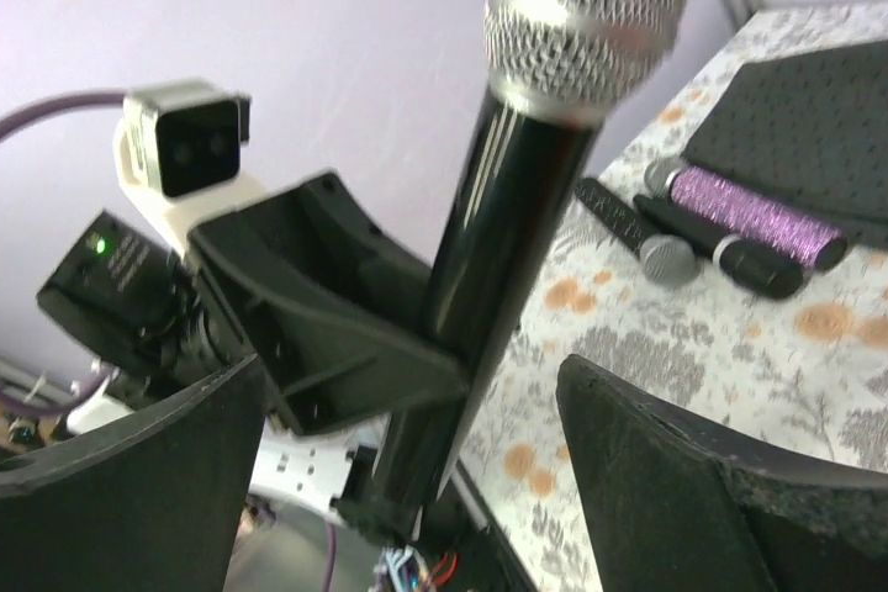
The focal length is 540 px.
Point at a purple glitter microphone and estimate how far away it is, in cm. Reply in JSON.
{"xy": [755, 216], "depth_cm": 49.7}
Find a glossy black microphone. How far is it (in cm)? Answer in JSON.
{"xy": [572, 49], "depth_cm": 12.7}
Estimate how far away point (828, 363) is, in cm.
41.9
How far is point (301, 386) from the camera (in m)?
0.215
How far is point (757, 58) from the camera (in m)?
0.674
